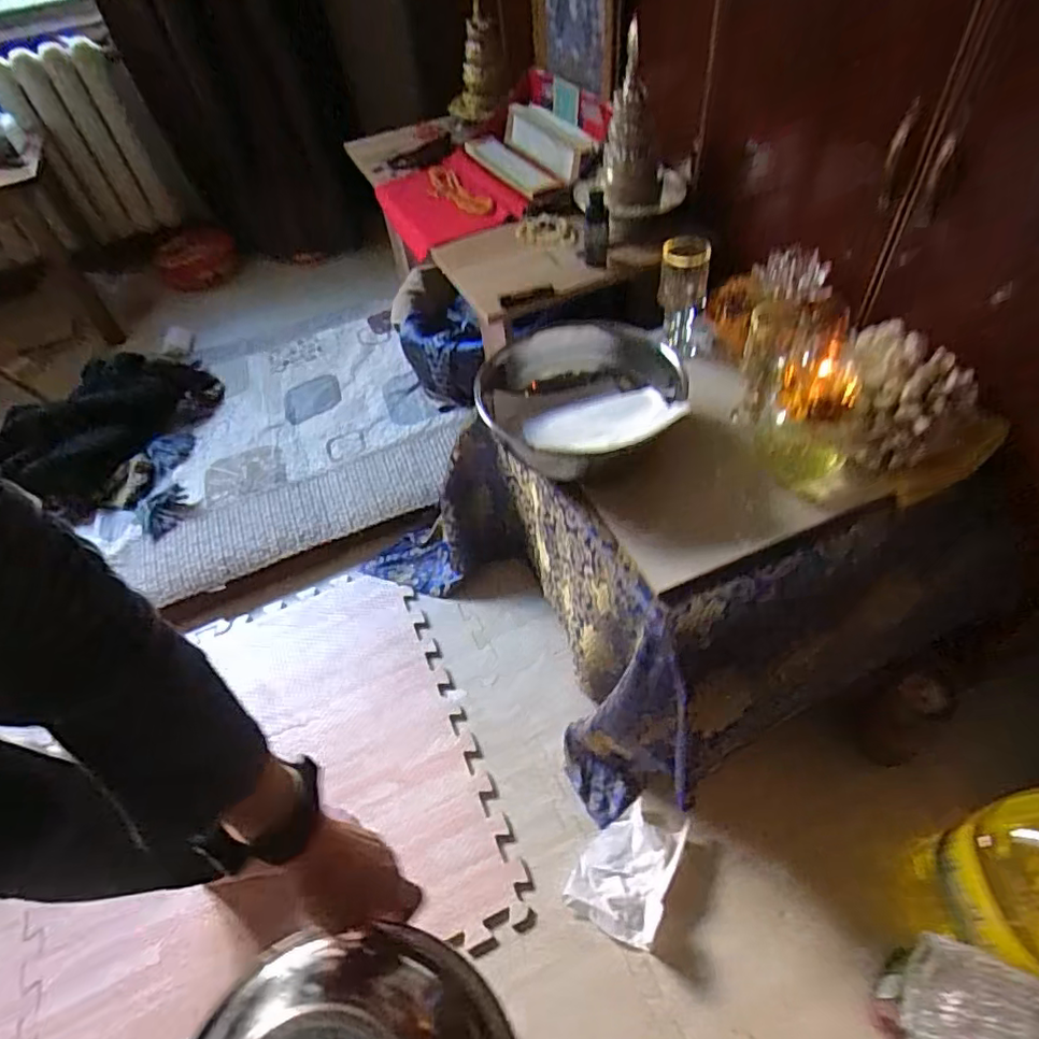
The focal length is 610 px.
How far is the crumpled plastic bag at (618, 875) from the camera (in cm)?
74.3
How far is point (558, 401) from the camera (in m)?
0.701
